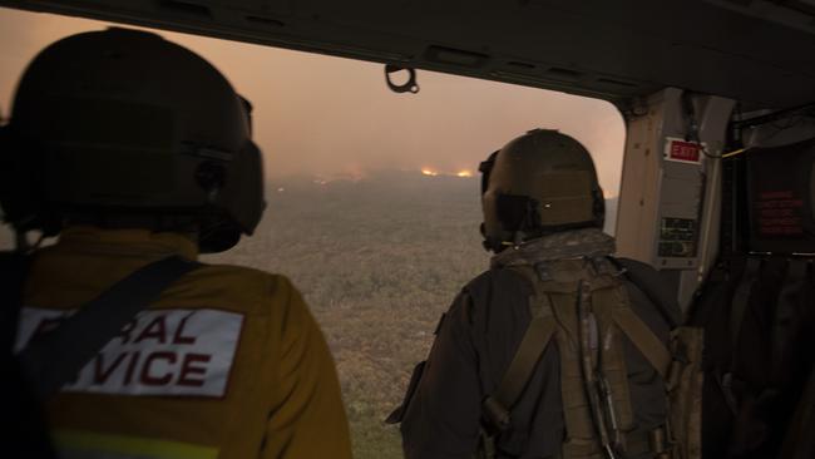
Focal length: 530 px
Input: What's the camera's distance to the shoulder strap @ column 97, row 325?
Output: The depth is 606 mm.
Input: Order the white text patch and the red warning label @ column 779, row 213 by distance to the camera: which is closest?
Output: That would be the white text patch.
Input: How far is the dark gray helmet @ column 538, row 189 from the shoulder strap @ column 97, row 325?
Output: Estimated: 995 mm.
